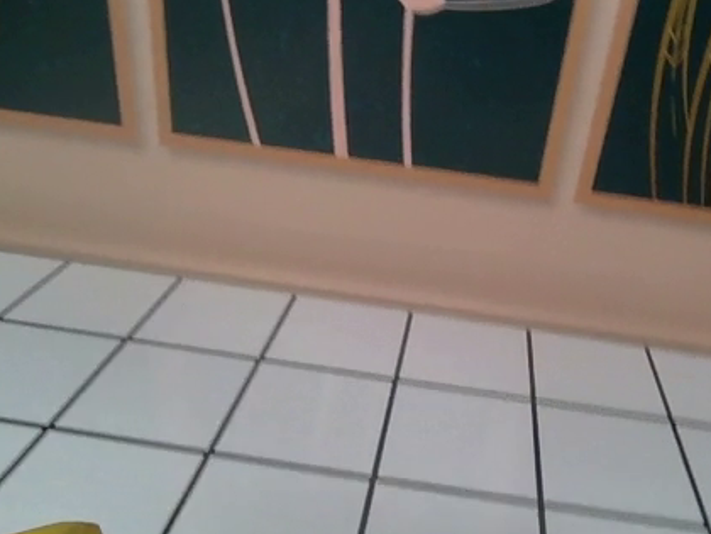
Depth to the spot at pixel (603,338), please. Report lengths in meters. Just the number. 0.574
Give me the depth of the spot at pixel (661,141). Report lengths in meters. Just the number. 0.506
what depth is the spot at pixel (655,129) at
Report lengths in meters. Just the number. 0.503
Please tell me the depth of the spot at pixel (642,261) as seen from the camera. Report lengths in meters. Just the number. 0.548
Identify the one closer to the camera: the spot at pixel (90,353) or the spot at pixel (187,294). spot at pixel (90,353)
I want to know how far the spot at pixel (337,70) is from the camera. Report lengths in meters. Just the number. 0.533
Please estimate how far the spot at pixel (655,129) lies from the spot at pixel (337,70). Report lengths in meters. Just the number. 0.251
